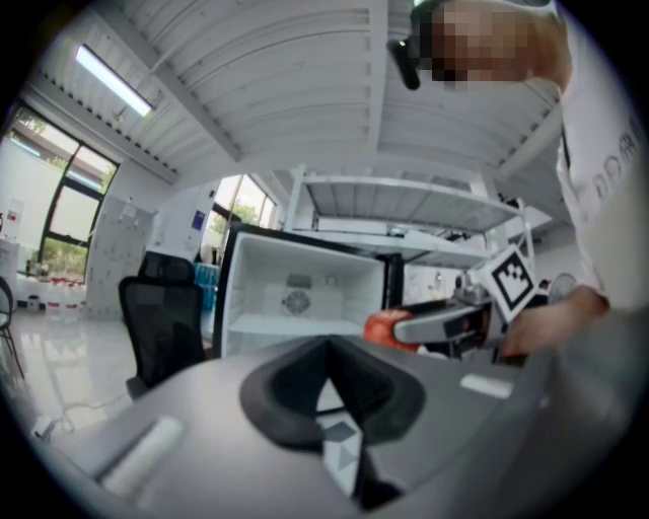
How far away does the point at (382,282) sit from the point where this was shot? Use mm. Answer in a sentence. -> Its depth is about 403 millimetres.
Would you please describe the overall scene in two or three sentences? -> This is a wide-angle view of a bright indoor room with a white ceiling, a shiny floor and windows on the left. An open, empty-looking white compartment with a dark frame stands in the middle, with white metal shelving behind it and furniture off to the left. On the right, a person in a white top, whose face is blurred out, is by a gripper-like device that has a black-and-white square marker and is near a rounded red object.
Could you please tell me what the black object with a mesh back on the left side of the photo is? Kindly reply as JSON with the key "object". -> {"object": "office chair"}
Let me check the distance from the point at (391,318) to the spot near (381,327). Use mm. Answer in a sentence. -> I'd say 17 millimetres.
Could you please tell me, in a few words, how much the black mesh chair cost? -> Sorry, the photo can't show that.
The spot near (381,327) — depth? Use mm. Tell me briefly. -> Roughly 172 millimetres.
Depth-wise, the point at (461,316) or the point at (207,227): which comes first? Tell me briefly. -> The point at (461,316).
